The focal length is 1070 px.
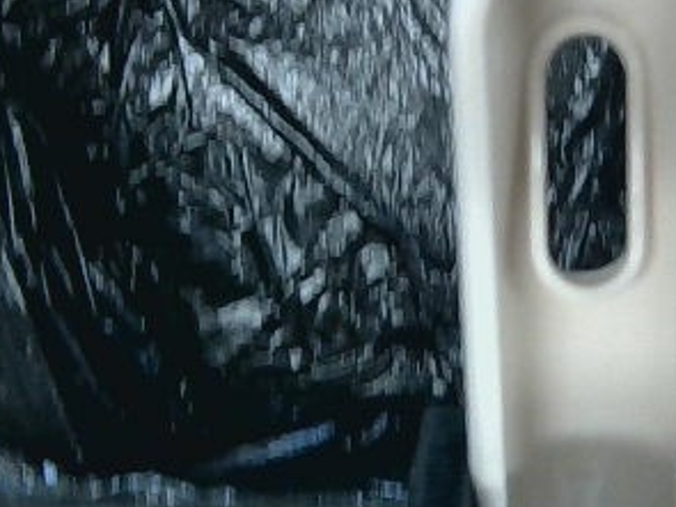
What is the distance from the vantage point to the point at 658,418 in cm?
14.6

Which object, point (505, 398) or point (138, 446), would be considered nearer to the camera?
point (505, 398)

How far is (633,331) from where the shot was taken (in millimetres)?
147

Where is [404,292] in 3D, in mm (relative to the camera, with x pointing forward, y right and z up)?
(392, 24, -14)

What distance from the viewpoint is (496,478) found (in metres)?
0.137

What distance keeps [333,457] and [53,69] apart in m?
0.167

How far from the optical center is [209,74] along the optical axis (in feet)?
1.261

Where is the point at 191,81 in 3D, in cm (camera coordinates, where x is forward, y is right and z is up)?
(38.5, -5.0, 6.0)

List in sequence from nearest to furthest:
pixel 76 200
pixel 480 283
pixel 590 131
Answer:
pixel 480 283 < pixel 590 131 < pixel 76 200

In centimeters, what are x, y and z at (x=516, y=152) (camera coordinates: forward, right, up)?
(14.0, 2.4, 1.3)

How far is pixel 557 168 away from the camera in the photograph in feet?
1.225

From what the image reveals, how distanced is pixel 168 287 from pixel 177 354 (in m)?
0.024

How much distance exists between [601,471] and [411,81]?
0.811ft

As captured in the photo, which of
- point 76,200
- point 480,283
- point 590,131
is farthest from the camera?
point 76,200

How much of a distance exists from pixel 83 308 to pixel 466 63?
29.1cm

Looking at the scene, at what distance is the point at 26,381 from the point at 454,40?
302 millimetres

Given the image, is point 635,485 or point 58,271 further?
point 58,271

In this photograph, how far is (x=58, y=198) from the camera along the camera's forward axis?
0.391 m

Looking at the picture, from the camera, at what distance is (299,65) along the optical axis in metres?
0.383

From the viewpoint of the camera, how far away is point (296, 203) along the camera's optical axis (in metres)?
0.391

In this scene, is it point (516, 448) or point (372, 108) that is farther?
point (372, 108)

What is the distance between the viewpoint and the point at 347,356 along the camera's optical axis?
0.395 meters

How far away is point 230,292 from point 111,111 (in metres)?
0.075
